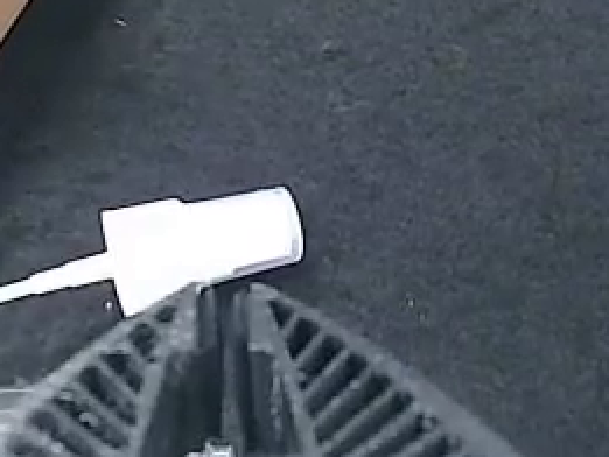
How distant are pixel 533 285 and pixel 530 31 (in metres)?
0.082

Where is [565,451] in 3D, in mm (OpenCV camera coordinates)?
(52, 44, 209)

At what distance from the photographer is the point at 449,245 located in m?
0.240

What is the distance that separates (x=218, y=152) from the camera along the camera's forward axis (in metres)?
0.259

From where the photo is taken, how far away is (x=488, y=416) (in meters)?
0.215

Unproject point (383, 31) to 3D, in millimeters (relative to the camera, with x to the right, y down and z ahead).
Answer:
(21, -53, 282)

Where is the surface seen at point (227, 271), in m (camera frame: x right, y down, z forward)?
(-0.017, 0.009, 0.227)

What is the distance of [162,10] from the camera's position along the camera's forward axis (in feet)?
0.951

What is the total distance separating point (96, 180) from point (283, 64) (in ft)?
0.192

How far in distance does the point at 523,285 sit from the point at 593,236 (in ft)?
0.072

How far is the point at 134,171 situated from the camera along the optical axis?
0.256 m

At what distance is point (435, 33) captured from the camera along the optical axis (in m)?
0.280

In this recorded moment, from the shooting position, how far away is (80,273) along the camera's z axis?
0.229m

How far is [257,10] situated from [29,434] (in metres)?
0.200

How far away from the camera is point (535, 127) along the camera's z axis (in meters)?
0.259

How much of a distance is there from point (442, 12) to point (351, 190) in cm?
6.7

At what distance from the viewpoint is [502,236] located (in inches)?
9.46

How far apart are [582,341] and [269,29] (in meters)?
0.120
